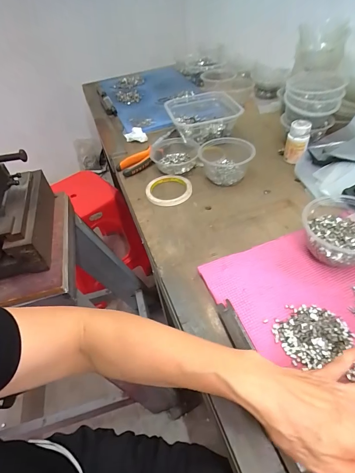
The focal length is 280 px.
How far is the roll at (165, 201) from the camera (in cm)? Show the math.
Edge pixels: (145, 191), (192, 191)
Actual size ≈ 10.1 cm
Apparent size = 192 - 145 = 47 px
Distance = focal length * actual size / apparent size = 280 * 10.1 / 47 = 60.2 cm
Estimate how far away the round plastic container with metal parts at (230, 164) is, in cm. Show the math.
Edge pixels: (198, 154), (255, 154)
Actual size ≈ 12.5 cm
Apparent size = 255 - 198 = 57 px
Distance = focal length * actual size / apparent size = 280 * 12.5 / 57 = 61.4 cm
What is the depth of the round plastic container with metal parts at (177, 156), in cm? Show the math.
Edge pixels: (150, 156), (197, 156)
Actual size ≈ 11.2 cm
Apparent size = 197 - 150 = 47 px
Distance = focal length * actual size / apparent size = 280 * 11.2 / 47 = 66.7 cm
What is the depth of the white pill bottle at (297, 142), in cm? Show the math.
Edge pixels: (302, 120), (292, 164)
Actual size ≈ 10.0 cm
Apparent size = sqrt((302 - 292)^2 + (164 - 120)^2) = 45 px
Distance = focal length * actual size / apparent size = 280 * 10.0 / 45 = 62.2 cm
